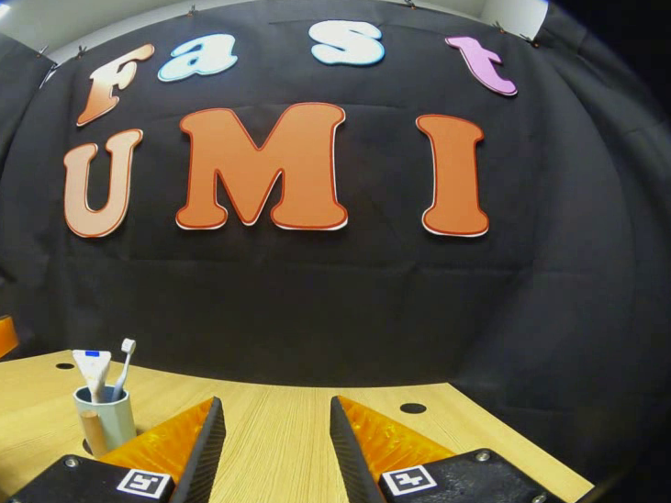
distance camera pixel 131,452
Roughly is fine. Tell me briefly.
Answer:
Approximately 0.06 meters.
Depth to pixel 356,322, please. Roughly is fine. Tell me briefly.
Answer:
Pixel 356,322 sits about 0.59 meters away.
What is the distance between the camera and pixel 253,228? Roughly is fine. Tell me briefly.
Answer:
Pixel 253,228 sits about 0.59 meters away.
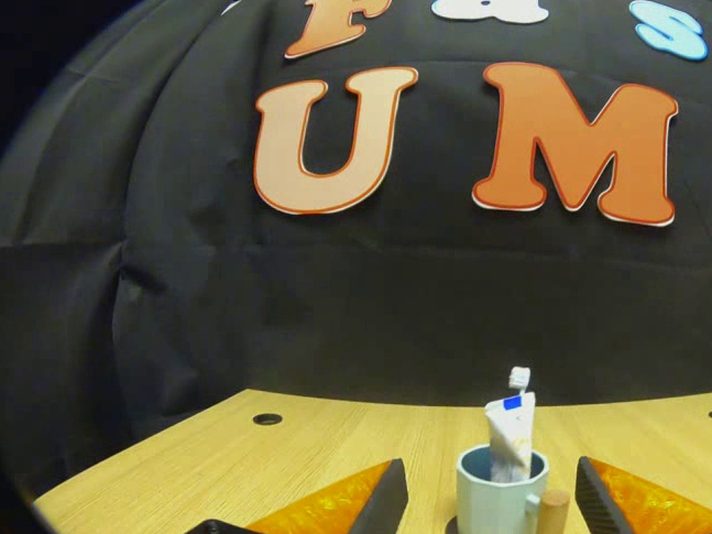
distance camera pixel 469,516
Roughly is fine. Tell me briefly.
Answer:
Approximately 0.21 meters.
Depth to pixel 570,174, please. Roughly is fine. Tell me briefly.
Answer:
Pixel 570,174 sits about 0.49 meters away.
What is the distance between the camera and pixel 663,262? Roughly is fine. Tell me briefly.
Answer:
Pixel 663,262 sits about 0.45 meters away.
